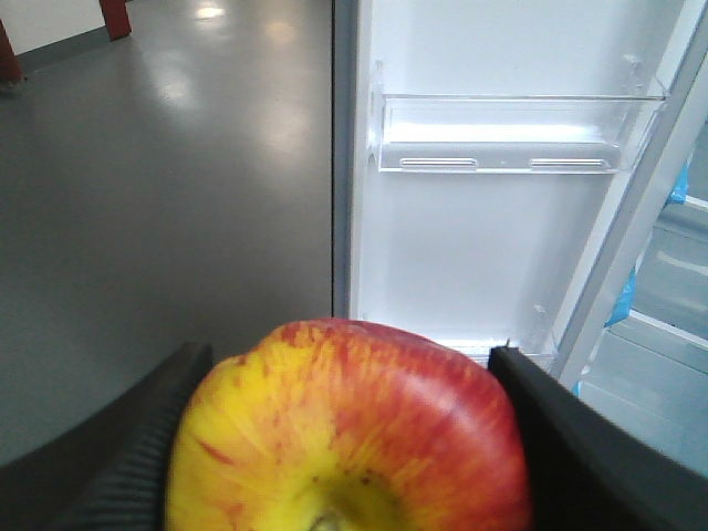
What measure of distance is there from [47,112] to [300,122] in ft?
4.261

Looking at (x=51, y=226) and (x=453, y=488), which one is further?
(x=51, y=226)

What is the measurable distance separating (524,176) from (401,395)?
0.603 m

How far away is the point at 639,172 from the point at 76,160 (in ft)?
8.096

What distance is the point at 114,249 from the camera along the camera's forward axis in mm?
2049

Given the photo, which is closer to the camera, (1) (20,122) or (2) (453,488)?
(2) (453,488)

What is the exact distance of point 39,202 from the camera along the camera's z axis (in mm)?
2256

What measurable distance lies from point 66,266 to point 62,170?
26.03 inches

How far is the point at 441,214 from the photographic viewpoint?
0.681 meters

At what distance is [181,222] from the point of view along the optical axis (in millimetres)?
2170

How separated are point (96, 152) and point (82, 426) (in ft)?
9.075

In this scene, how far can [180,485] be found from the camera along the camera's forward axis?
86 mm

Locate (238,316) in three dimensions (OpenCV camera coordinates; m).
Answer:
(-0.374, 0.229, 1.805)

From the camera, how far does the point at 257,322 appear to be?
178.9 centimetres

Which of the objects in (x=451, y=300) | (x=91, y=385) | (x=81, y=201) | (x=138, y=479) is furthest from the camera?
(x=81, y=201)

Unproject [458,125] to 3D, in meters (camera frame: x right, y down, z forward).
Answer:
(0.115, -0.132, 0.589)

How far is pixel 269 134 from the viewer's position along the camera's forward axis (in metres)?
2.698

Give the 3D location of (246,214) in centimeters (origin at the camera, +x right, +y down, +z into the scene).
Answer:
(-43.0, -13.8, 222.2)

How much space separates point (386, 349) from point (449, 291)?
2.283ft

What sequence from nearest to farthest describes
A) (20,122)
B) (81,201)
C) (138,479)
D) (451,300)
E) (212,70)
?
(138,479), (451,300), (81,201), (20,122), (212,70)

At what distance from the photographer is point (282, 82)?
3146 mm

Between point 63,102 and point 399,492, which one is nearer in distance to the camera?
point 399,492

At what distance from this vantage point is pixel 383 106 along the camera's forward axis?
54.7 centimetres
